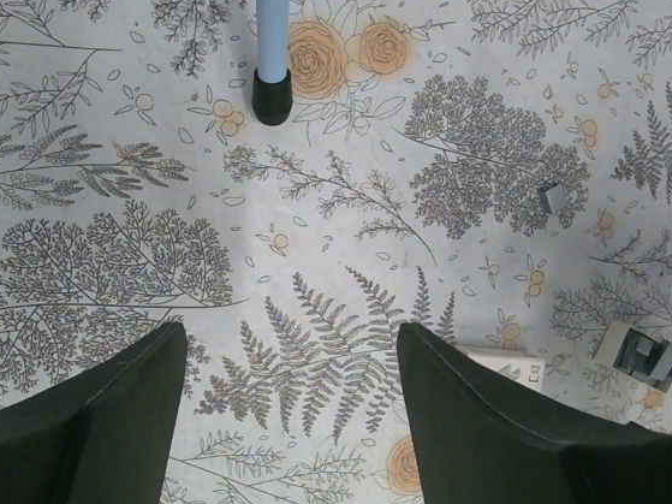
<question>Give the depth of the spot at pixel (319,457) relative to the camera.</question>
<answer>0.291 m</answer>
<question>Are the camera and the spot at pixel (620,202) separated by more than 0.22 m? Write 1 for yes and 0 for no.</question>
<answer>1</answer>
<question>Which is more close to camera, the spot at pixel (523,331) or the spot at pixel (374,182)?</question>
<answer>the spot at pixel (374,182)</answer>
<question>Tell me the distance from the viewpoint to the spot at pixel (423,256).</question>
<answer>0.298 m</answer>
